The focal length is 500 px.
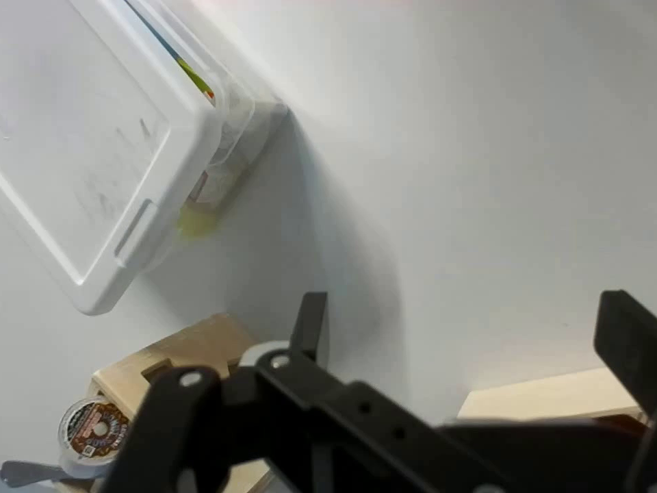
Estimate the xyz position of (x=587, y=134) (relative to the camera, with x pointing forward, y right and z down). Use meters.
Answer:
(0.313, 0.168, -0.073)

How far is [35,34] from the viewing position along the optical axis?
1.194ft

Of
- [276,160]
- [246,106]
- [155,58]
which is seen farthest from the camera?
[276,160]

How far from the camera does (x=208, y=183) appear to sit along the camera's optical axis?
425 millimetres

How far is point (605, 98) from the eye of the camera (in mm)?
303

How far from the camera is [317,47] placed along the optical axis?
391 mm

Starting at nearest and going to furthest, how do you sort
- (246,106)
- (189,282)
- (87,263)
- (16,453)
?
1. (246,106)
2. (87,263)
3. (189,282)
4. (16,453)

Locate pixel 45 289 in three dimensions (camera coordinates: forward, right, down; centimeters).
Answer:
(62.9, -33.4, 5.1)

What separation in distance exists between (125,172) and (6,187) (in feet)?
0.429

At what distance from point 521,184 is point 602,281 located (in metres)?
0.086

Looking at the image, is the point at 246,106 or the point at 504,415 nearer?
the point at 504,415

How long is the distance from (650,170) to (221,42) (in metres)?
0.344

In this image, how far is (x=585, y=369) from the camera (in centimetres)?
34.6

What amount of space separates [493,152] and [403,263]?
0.366 ft

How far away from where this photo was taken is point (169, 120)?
0.315 m

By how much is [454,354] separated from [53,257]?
317 millimetres

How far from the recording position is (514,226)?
1.144 ft

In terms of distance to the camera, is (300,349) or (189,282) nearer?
(300,349)

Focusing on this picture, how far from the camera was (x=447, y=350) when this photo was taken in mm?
398

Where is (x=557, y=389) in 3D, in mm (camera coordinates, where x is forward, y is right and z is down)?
(334, 158, 99)

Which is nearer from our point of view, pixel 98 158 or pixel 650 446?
pixel 650 446

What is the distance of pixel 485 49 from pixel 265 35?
17.9cm

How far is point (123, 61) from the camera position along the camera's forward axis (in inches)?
12.85
